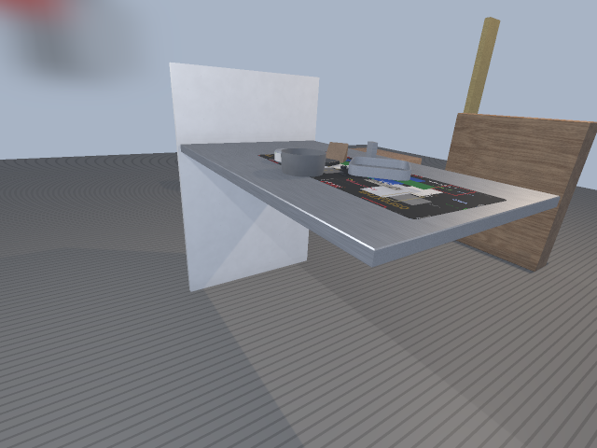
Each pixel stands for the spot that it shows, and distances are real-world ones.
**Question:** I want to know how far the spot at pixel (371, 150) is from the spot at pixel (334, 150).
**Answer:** Approximately 16 centimetres.

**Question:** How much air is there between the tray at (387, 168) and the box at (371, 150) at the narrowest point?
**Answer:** Approximately 16 centimetres.

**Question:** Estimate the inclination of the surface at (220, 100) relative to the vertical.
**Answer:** Approximately 0 deg.

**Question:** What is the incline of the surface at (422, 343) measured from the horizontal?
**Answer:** Approximately 0 deg.

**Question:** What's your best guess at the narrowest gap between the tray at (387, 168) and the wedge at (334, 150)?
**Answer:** Approximately 4 centimetres.

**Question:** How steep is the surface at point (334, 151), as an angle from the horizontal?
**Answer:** Approximately 39 deg.

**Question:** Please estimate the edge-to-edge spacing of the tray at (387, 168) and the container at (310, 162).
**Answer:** Approximately 7 centimetres.

